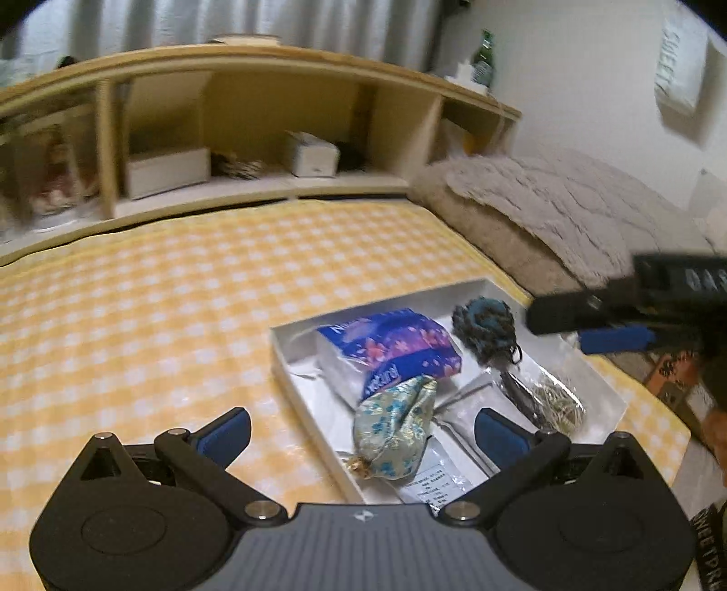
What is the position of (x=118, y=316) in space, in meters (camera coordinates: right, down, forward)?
(-0.291, -0.018, 0.328)

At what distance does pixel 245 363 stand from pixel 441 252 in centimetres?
41.1

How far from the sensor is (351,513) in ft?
0.197

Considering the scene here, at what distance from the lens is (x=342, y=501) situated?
0.806 feet

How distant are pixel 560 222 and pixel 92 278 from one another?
29.68 inches

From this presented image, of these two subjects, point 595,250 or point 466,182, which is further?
point 466,182

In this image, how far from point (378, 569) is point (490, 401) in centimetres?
29.3

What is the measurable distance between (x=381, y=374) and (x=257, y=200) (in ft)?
1.566

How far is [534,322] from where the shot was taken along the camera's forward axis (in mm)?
135

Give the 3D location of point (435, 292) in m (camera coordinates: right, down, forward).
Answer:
(0.091, -0.049, 0.420)

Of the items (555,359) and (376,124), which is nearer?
(555,359)

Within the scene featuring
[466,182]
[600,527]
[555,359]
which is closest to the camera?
[600,527]

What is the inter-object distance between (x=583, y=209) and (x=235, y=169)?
705mm

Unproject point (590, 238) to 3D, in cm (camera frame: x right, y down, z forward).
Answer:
(39.8, -16.2, 48.0)

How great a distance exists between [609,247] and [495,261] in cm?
23.5

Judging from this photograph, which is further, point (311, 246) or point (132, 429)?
point (311, 246)

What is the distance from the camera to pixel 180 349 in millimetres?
324

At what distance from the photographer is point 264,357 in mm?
347

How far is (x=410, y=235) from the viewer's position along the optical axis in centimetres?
61.7

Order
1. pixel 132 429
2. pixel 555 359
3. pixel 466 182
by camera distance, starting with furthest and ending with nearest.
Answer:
1. pixel 466 182
2. pixel 555 359
3. pixel 132 429

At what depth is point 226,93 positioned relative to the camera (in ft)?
1.952

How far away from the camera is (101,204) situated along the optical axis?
0.463 m

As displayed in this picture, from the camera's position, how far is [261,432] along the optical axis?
283 millimetres
